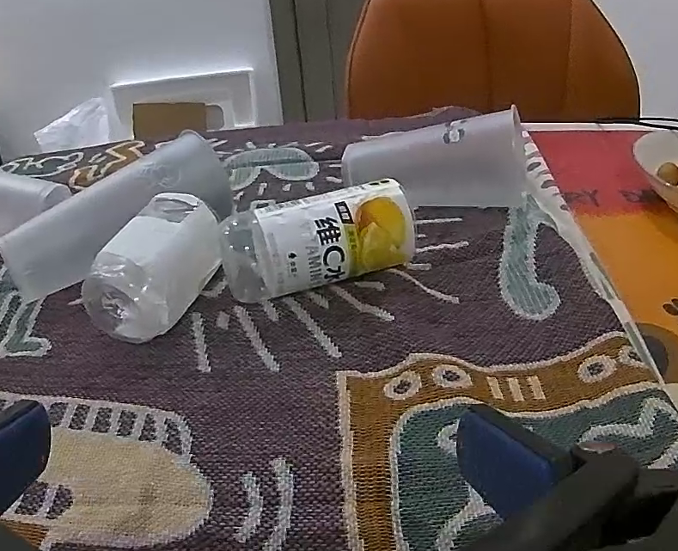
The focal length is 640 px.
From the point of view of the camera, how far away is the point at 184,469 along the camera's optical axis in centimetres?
31.1

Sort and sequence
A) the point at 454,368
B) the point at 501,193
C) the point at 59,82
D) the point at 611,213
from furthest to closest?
the point at 59,82 > the point at 611,213 > the point at 501,193 > the point at 454,368

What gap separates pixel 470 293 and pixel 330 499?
19.2cm

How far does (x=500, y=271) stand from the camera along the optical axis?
0.445 metres

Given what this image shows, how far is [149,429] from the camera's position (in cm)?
33.7

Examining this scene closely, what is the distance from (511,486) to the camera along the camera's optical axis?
0.353ft

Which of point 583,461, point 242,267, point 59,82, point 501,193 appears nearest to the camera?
point 583,461

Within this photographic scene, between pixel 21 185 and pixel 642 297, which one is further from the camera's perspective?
pixel 21 185

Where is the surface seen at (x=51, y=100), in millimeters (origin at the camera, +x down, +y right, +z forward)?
(-572, -924, 1877)

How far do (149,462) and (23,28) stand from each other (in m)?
1.900

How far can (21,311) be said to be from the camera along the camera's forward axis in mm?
441

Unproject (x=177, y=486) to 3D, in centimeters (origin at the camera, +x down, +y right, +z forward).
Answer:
(10.6, -7.8, 30.2)

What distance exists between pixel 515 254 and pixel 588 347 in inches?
4.42

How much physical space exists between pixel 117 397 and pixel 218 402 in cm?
6.3

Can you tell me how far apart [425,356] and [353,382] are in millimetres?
44

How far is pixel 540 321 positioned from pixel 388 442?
0.450 ft

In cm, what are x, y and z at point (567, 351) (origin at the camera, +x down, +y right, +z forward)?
(4.5, 13.6, 36.2)

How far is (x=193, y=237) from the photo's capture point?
1.376ft

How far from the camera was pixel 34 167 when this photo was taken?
722 millimetres

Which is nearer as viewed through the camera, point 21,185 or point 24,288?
point 24,288

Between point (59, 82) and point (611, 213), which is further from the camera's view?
point (59, 82)

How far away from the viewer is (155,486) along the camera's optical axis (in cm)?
30.2

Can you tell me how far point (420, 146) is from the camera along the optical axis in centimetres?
51.0
